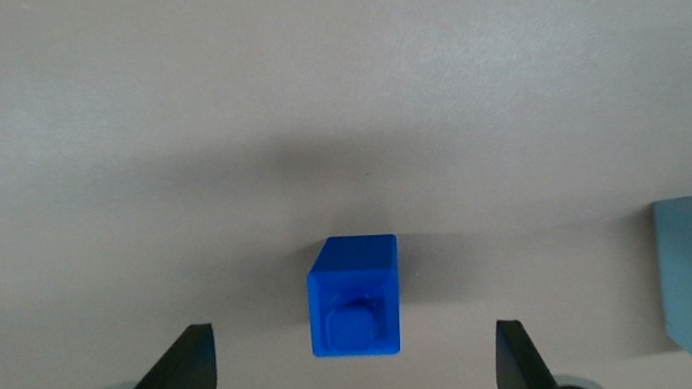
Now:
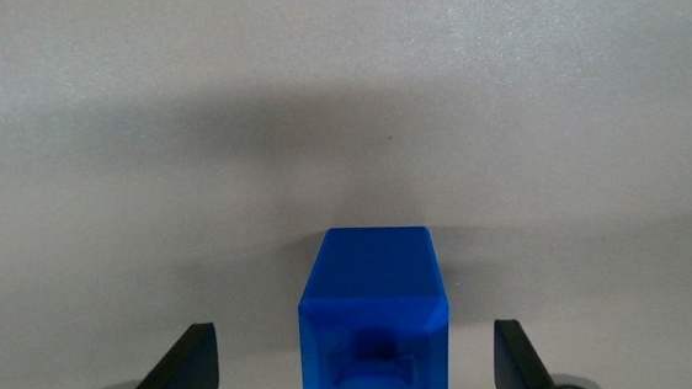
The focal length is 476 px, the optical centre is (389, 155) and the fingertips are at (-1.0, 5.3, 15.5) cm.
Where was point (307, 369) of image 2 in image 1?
[312, 312]
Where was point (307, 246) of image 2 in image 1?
[312, 251]
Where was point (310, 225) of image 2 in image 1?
[314, 236]
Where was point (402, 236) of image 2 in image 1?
[376, 240]
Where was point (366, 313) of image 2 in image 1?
[348, 279]
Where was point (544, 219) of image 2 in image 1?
[475, 228]
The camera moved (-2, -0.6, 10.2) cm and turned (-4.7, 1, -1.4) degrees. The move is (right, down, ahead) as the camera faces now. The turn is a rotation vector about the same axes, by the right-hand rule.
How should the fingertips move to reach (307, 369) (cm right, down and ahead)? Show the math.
Match in image 1: (312, 312)
Lens distortion: small
Corrected for the turn = (312, 312) rotated by (4.7, -1, 1.4) degrees = (302, 268)
Shift in y = 268 - 369 = -101 px
Pixels from centre = 268 - 155 = 113 px
Depth = (focal length × move down - pixels from centre × move ahead) / shift = (476 × (-0.6) - 113 × 10.2) / (-101) = (-285.6 - 1152.6) / (-101) = -1438.2 / (-101) = 14.2 cm
Right of the camera = (x - centre x) × depth / focal length = (307 - 389) × 14.2 / 476 = -2.4 cm
Down from the camera = (y - centre y) × depth / focal length = (369 - 155) × 14.2 / 476 = 6.4 cm
From the fingertips = (right, down, depth) - fingertips = (-2.4, 6.4, 14.2) - (-1.0, 5.3, 15.5) = (-1.4, 1.1, -1.3) cm
Would the fingertips close on that exact spot? yes
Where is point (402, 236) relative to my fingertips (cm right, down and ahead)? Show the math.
Match in image 1: (376, 240)
Lens distortion: small
Corrected for the turn = (376, 240) rotated by (4.7, -1, 1.4) degrees = (366, 200)
Shift in x = 366 - 402 = -36 px
Pixels from centre = 366 - 389 = -23 px
Depth = (focal length × move right - pixels from centre × move ahead) / shift = (476 × (-2) - (-23) × 10.2) / (-36) = (-952 - (-234.6)) / (-36) = -717.4 / (-36) = 19.9 cm
Right of the camera = (x - centre x) × depth / focal length = (402 - 389) × 19.9 / 476 = 0.5 cm
Down from the camera = (y - centre y) × depth / focal length = (236 - 155) × 19.9 / 476 = 3.4 cm
From the fingertips = (right, down, depth) - fingertips = (0.5, 3.4, 19.9) - (-1.0, 5.3, 15.5) = (1.5, -1.9, 4.4) cm
Would the fingertips close on that exact spot? no
